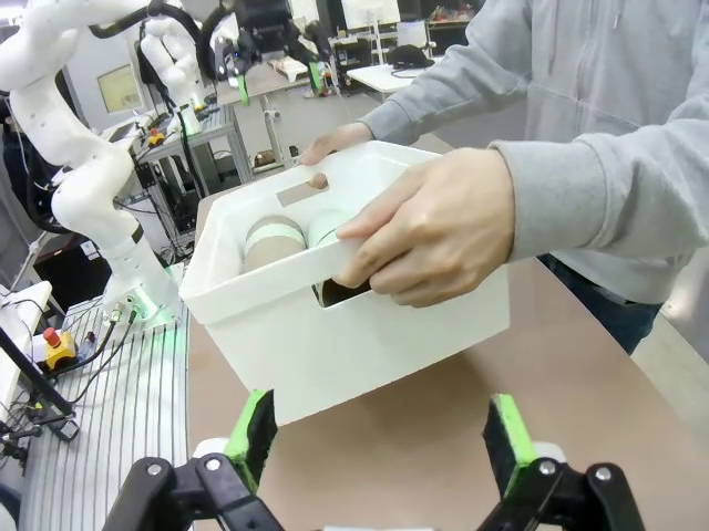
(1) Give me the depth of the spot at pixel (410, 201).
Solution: Approx. 255mm
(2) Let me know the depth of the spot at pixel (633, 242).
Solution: Approx. 278mm
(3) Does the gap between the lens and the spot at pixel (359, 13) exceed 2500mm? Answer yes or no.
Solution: Yes
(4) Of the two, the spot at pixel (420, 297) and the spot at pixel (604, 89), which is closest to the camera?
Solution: The spot at pixel (420, 297)
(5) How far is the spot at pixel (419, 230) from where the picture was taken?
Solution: Approx. 244mm
